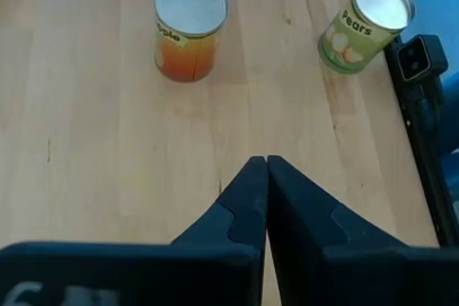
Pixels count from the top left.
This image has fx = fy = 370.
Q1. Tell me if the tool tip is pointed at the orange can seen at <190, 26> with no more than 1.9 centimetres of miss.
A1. No.

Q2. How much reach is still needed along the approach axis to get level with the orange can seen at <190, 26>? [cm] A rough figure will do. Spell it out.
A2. Twenty-three centimetres.

